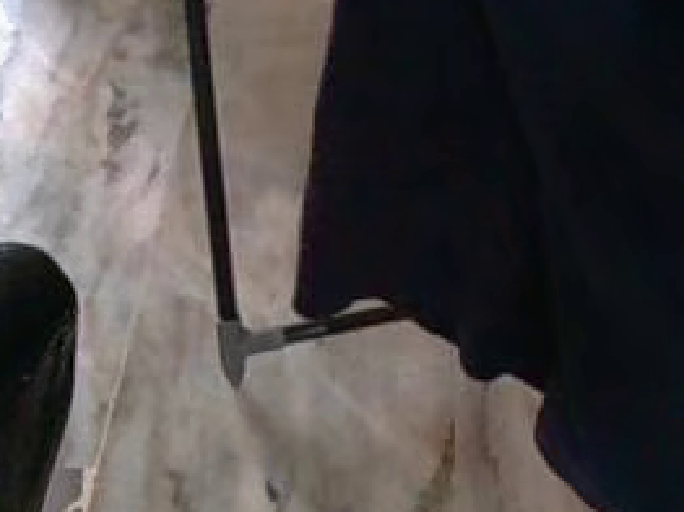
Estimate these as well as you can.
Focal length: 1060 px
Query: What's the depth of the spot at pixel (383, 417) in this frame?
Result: 962 millimeters.
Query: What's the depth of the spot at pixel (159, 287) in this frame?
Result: 1040 millimeters.
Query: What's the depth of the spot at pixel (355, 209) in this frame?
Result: 517 millimeters.
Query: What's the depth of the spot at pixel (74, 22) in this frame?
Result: 1310 millimeters.
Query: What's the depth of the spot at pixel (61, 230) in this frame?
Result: 1077 millimeters.
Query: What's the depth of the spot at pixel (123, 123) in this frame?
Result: 1196 millimeters.
